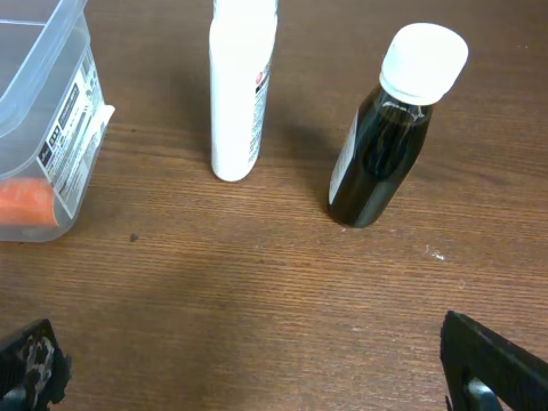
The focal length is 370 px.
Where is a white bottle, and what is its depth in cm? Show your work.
Position in the image: (239, 102)
Edge pixels: (211, 85), (266, 92)
Span in pixels = sqrt((266 - 211)**2 + (92 - 85)**2) = 55 px
Real span ~ 2.9 cm
Depth = focal length * real span / span in pixels = 370 * 2.9 / 55 = 19.5 cm
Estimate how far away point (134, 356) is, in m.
0.186
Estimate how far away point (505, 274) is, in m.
0.217
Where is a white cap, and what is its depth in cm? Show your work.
Position in the image: (426, 56)
Edge pixels: (403, 102), (441, 26)
Span in pixels = sqrt((441 - 403)**2 + (102 - 26)**2) = 85 px
Real span ~ 3.5 cm
Depth = focal length * real span / span in pixels = 370 * 3.5 / 85 = 15.2 cm
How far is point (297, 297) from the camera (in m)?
0.205
